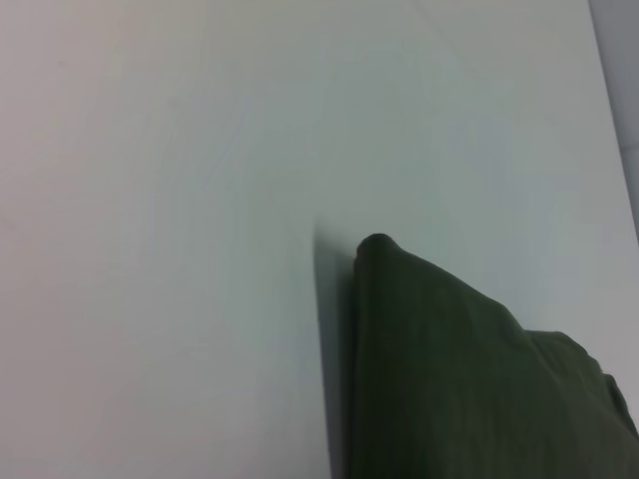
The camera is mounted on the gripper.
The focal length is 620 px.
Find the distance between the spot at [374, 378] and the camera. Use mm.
About 209 millimetres
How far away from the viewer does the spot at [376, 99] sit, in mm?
About 299 millimetres
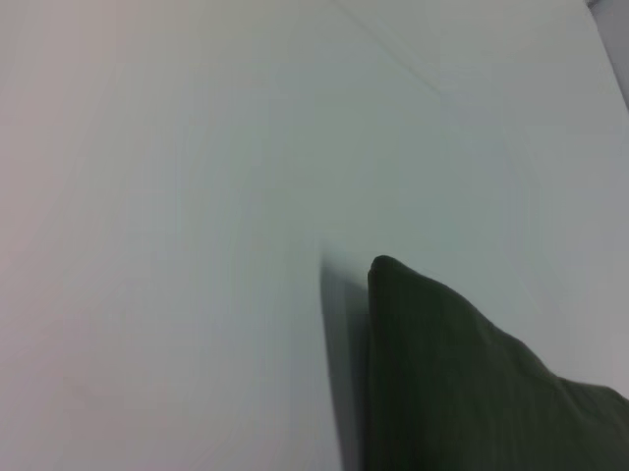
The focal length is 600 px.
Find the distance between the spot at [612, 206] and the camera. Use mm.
About 612 millimetres
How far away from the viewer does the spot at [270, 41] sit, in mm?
About 261 millimetres
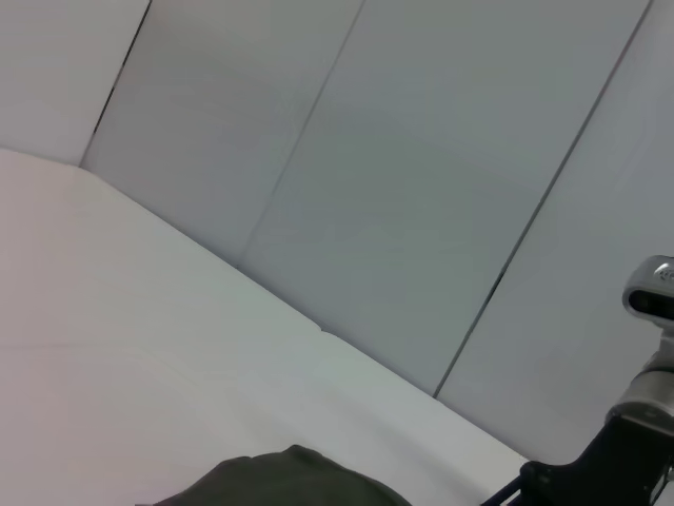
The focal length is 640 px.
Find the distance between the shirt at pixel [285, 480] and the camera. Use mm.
About 480 millimetres
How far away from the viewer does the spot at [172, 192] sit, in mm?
About 1096 millimetres
